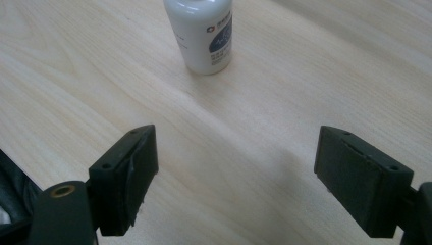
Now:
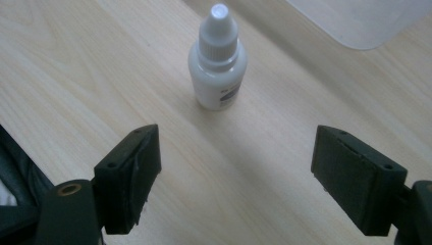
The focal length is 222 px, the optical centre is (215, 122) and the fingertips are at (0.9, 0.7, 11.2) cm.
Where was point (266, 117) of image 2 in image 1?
[269, 75]
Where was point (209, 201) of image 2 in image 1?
[213, 177]
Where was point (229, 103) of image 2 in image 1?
[223, 60]
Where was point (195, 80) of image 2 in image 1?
[175, 20]
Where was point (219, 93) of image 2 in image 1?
[206, 33]
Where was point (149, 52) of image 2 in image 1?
[129, 26]
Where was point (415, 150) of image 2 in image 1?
out of view
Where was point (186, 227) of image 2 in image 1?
[190, 211]
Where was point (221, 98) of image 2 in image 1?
[210, 46]
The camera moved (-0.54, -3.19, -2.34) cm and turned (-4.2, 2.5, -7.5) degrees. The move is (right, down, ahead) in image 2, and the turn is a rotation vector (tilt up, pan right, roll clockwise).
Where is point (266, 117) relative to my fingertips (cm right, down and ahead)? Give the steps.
Match in image 1: (269, 75)
Lens distortion: small
Without the rotation = (269, 75) rotated by (4.2, -2.5, 7.5) degrees = (266, 65)
Shift in y = 65 - 117 = -52 px
Pixels from centre = 65 - 122 = -57 px
Depth = (focal length * move down - pixels from centre * move ahead) / shift = (222 * (-3.19) - (-57) * (-2.34)) / (-52) = (-708.18 - 133.38) / (-52) = -841.56 / (-52) = 16.2 cm
Right of the camera = (x - centre x) * depth / focal length = (266 - 215) * 16.2 / 222 = 3.7 cm
Down from the camera = (y - centre y) * depth / focal length = (117 - 122) * 16.2 / 222 = -0.4 cm
Offset = (right, down, depth) - fingertips = (3.7, -0.4, 16.2) - (0.9, 0.7, 11.2) = (2.8, -1.1, 5.0) cm
Between the fingers? no
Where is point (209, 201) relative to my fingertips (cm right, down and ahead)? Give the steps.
Match in image 1: (213, 177)
Lens distortion: small
Without the rotation = (213, 177) rotated by (4.2, -2.5, 7.5) degrees = (197, 159)
Shift in y = 159 - 201 = -42 px
Pixels from centre = 159 - 122 = 37 px
Depth = (focal length * move down - pixels from centre * move ahead) / shift = (222 * (-3.19) - 37 * (-2.34)) / (-42) = (-708.18 - (-86.58)) / (-42) = -621.6 / (-42) = 14.8 cm
Right of the camera = (x - centre x) * depth / focal length = (209 - 215) * 14.8 / 222 = -0.4 cm
Down from the camera = (y - centre y) * depth / focal length = (201 - 122) * 14.8 / 222 = 5.3 cm
Offset = (right, down, depth) - fingertips = (-0.4, 5.3, 14.8) - (0.9, 0.7, 11.2) = (-1.3, 4.6, 3.6) cm
Between the fingers? no
